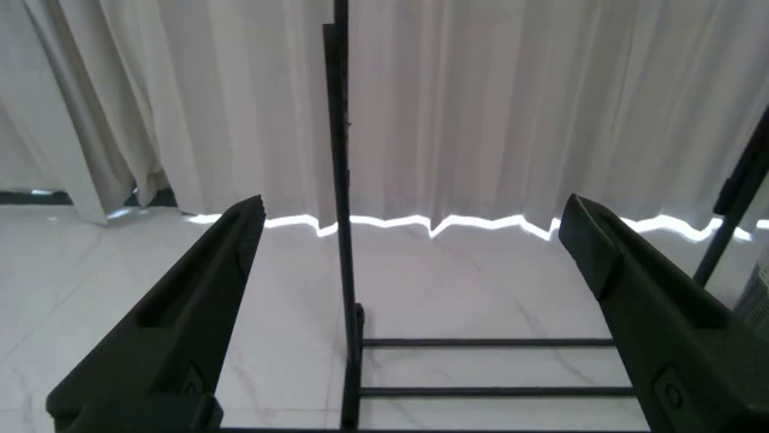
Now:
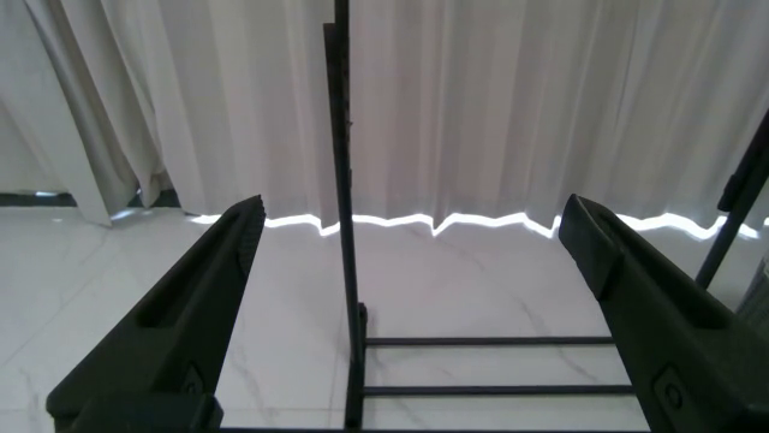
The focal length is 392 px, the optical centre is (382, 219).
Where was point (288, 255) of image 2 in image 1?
[286, 256]
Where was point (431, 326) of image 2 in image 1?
[428, 327]
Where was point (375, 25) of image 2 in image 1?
[374, 27]
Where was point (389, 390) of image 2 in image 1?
[386, 391]
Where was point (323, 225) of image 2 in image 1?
[321, 226]
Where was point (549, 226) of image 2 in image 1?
[547, 229]
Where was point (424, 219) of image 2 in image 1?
[421, 220]
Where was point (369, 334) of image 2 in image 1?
[366, 335]
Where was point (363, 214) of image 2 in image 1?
[360, 215]
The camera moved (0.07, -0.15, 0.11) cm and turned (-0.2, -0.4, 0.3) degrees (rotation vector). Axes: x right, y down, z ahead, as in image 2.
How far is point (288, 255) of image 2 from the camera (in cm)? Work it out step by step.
Match in image 1: (286, 256)
Lens distortion: small
Without the rotation = (286, 256) rotated by (0.2, 0.4, -0.3) degrees = (289, 255)
Shift in x = 289 − 288 = 1 px, too small to triangulate
Estimated depth ≈ 130.6 cm
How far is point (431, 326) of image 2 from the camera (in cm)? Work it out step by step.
Match in image 1: (428, 327)
Lens distortion: small
Without the rotation = (428, 327) rotated by (0.2, 0.4, -0.3) degrees = (431, 325)
Shift in y = 325 − 326 = -1 px, too small to triangulate
Estimated depth ≈ 105.7 cm
